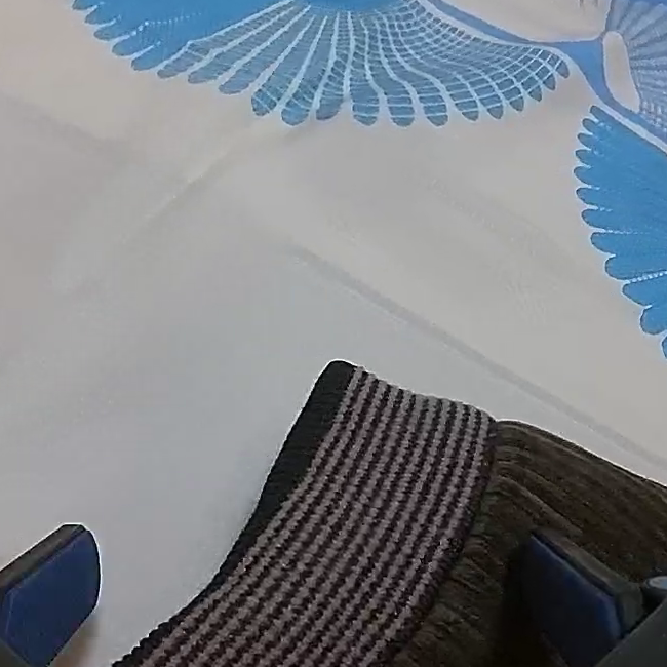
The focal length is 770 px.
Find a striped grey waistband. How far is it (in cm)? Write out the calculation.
Pixel: (347, 546)
Edges: (241, 535), (398, 647)
Apparent size = √((398 − 241)² + (647 − 535)²) = 193 px
Physical size ≈ 4.0 cm
Depth = focal length × physical size / apparent size = 770 × 4.0 / 193 = 16.0 cm
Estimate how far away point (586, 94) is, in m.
0.382
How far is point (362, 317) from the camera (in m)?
0.266
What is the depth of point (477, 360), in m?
0.267
